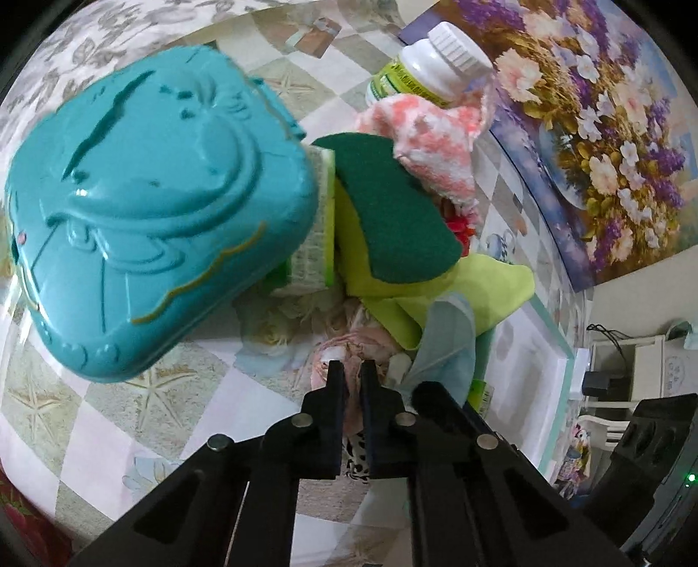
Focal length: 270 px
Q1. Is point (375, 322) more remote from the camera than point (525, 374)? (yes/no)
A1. No.

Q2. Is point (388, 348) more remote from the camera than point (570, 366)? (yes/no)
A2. No.

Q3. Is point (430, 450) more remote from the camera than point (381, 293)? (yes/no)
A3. No.

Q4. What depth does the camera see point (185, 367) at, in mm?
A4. Around 111 mm.

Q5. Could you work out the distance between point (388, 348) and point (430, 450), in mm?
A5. Around 89 mm.

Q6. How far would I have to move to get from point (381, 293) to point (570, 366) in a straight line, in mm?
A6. Around 403 mm.

